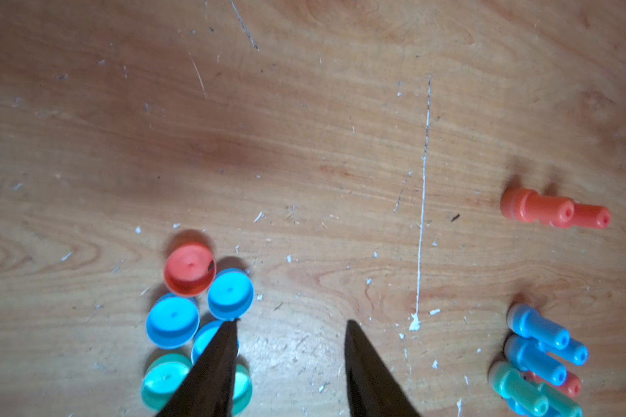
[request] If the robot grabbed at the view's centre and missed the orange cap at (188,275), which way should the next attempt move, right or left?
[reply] Left
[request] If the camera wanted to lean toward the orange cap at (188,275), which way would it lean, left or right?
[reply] Left
